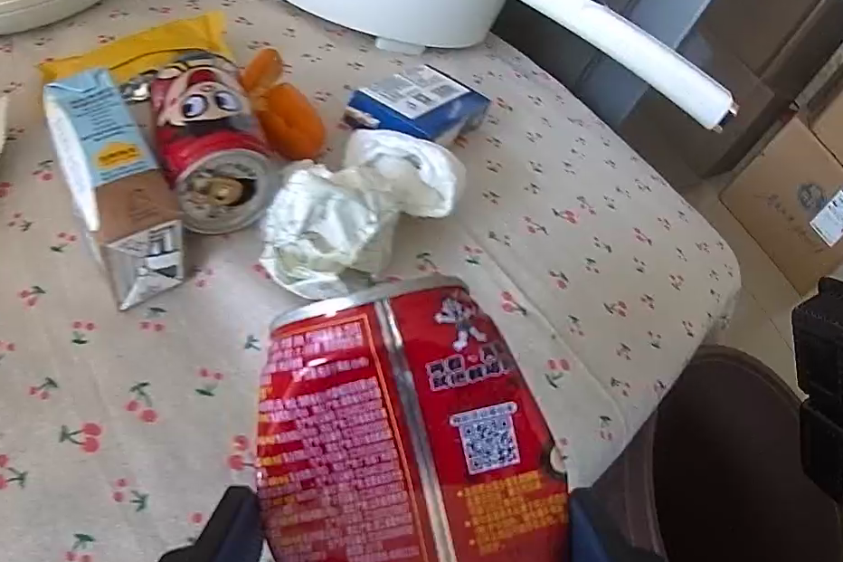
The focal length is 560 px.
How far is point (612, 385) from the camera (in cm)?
27.5
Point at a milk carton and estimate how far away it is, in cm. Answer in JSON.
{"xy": [113, 178], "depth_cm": 19.2}
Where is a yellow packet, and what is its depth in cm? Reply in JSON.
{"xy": [163, 47], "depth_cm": 27.1}
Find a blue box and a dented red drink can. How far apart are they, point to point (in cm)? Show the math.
Blue box: pixel (421, 101), depth ≈ 32.0 cm
Dented red drink can: pixel (412, 486), depth ≈ 10.1 cm
Difference in the image plane ≈ 18.3 cm
Depth difference = 32.0 - 10.1 = 21.9 cm
Straight-line distance = √(difference in the image plane² + depth difference²) = √(18.3² + 21.9²) = 28.5 cm
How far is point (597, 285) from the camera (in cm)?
31.9
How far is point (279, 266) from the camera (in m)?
0.210
